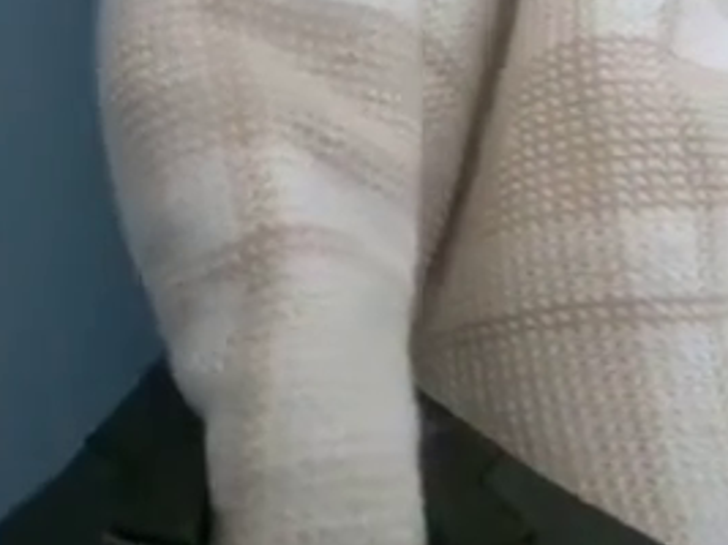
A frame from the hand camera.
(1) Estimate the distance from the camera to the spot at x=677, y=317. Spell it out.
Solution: five inches
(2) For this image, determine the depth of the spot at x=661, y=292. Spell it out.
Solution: five inches
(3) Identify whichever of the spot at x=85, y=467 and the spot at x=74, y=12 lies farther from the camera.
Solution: the spot at x=74, y=12
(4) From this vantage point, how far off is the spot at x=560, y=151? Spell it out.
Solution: five inches
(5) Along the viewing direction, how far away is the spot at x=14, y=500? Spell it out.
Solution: four inches
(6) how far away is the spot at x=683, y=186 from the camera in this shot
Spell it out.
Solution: five inches
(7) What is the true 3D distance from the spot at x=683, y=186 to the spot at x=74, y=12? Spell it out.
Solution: three inches
